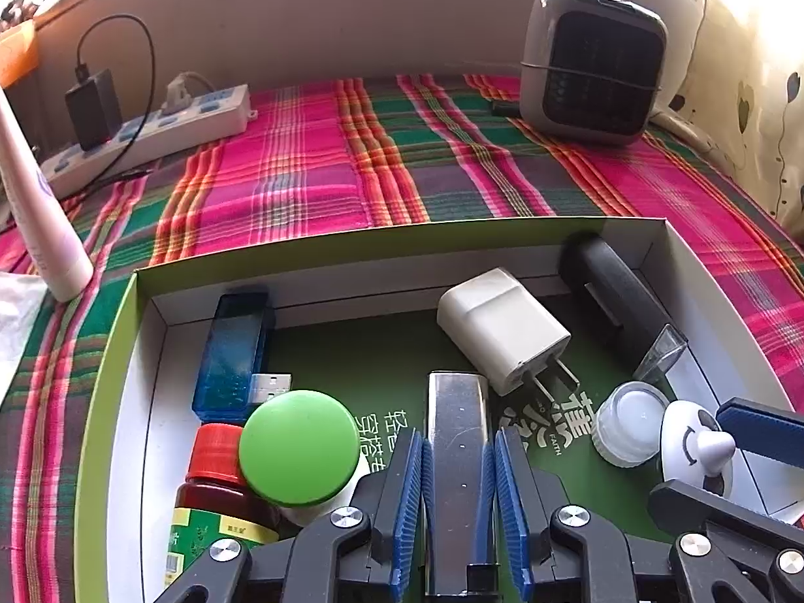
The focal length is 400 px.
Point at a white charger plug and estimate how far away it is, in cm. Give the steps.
Location: (502, 330)
Edges: (477, 368), (546, 309)
Size in the image = √((546 − 477)² + (368 − 309)²) = 91 px
Physical size ≈ 3.4 cm
Distance = focal length × physical size ÷ size in the image = 400 × 3.4 ÷ 91 = 14.9 cm
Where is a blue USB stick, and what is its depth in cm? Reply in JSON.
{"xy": [231, 349], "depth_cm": 12.7}
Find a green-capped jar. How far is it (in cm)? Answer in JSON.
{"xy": [300, 447], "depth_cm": 9.5}
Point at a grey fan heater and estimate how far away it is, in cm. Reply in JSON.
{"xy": [594, 68], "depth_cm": 24.9}
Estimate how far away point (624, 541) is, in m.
0.07
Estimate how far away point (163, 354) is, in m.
0.14
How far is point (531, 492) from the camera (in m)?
0.09
